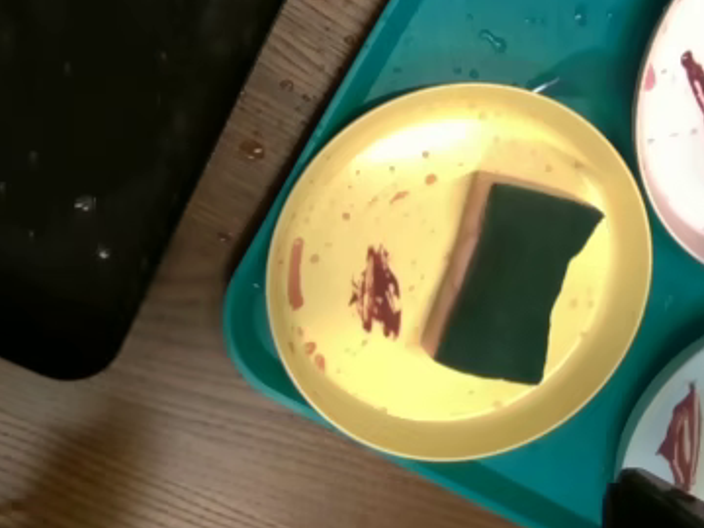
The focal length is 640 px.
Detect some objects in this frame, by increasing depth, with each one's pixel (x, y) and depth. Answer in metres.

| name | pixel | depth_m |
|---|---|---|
| green sponge | [489, 317] | 0.297 |
| yellow plate | [397, 176] | 0.307 |

